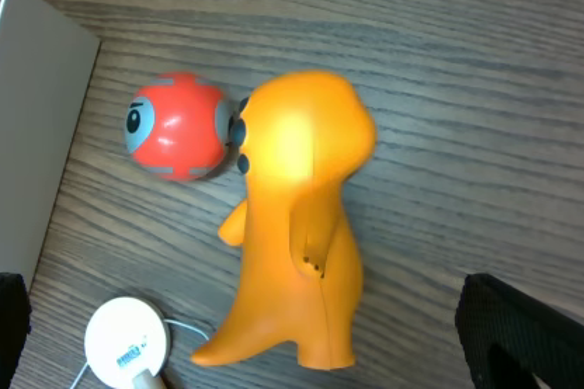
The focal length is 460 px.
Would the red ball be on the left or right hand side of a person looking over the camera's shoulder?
left
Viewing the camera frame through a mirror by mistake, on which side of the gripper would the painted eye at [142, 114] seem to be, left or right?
right
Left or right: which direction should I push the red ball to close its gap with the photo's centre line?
right
